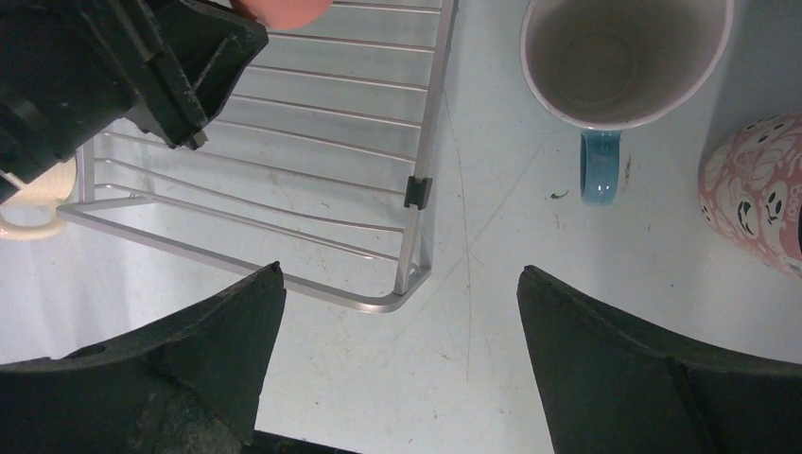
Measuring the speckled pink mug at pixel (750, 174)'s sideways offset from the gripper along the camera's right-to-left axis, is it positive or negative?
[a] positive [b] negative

[b] negative

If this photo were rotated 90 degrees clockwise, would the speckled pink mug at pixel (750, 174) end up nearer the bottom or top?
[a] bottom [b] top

[a] bottom

